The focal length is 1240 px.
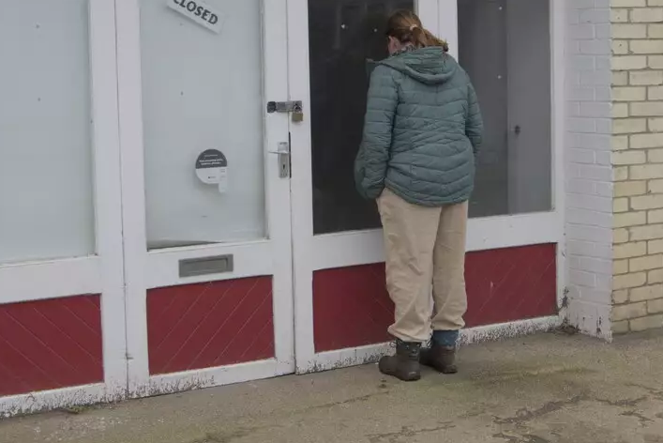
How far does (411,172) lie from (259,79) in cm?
90

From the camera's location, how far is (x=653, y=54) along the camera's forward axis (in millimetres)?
6895

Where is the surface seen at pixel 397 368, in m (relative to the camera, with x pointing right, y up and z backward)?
(0.33, -0.73, -6.29)

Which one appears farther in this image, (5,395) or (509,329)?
(509,329)

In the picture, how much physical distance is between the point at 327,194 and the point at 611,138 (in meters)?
1.63

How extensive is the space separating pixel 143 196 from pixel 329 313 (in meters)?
1.20

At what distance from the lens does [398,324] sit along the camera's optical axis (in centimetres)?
624

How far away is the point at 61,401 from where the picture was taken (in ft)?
19.3

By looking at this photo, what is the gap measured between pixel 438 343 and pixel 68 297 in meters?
1.86

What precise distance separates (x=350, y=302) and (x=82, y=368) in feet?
4.66

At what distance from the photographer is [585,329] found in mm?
7078

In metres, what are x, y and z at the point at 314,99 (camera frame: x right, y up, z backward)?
(-0.09, 0.62, -6.35)

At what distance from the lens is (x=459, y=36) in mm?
6699

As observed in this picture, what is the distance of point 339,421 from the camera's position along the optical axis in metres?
5.75

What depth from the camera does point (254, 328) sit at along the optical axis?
20.6 ft

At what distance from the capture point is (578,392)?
6.11 metres

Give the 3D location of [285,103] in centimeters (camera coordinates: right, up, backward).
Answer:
(-23, 59, -621)

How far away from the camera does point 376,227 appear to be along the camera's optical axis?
656cm

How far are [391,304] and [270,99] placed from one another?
51.5 inches
